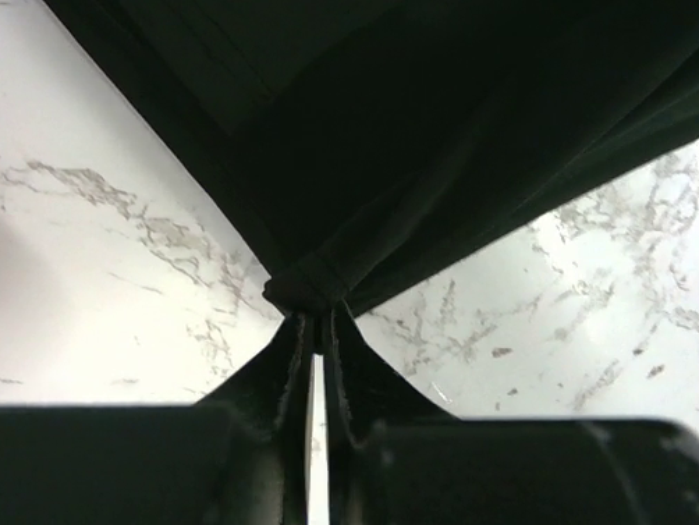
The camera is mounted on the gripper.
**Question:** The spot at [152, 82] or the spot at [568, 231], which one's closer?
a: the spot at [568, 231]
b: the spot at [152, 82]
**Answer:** b: the spot at [152, 82]

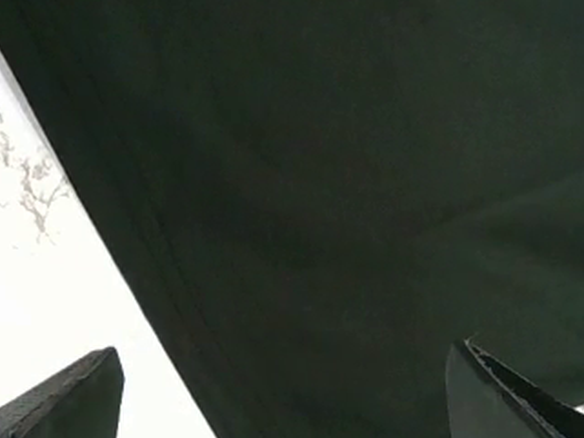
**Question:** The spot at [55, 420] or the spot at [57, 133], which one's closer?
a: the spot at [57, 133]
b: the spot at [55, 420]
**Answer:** b: the spot at [55, 420]

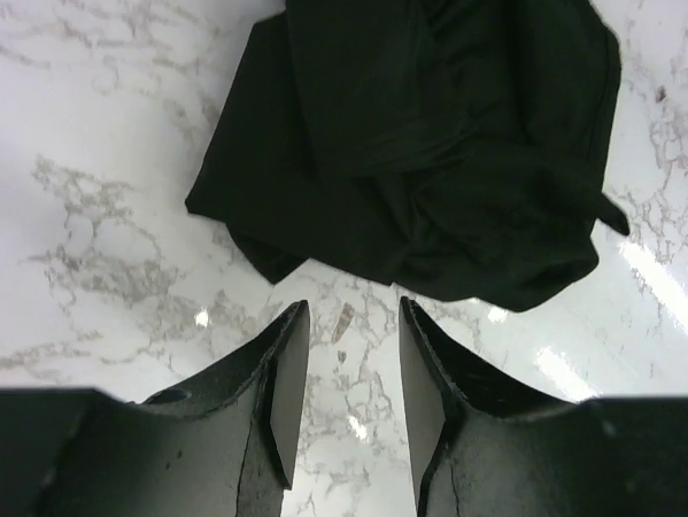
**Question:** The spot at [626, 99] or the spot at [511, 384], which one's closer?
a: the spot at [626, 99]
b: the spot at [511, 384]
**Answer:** b: the spot at [511, 384]

